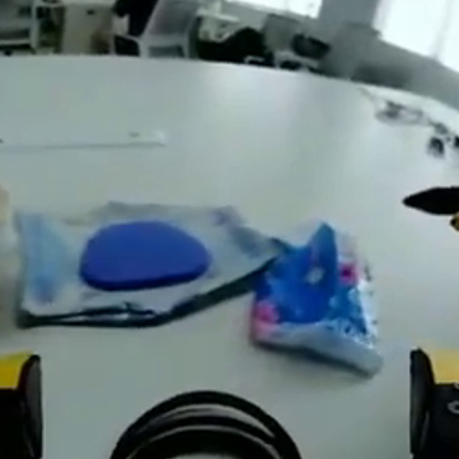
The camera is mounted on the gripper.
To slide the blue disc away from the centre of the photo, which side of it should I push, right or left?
right

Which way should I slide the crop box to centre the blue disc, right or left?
left

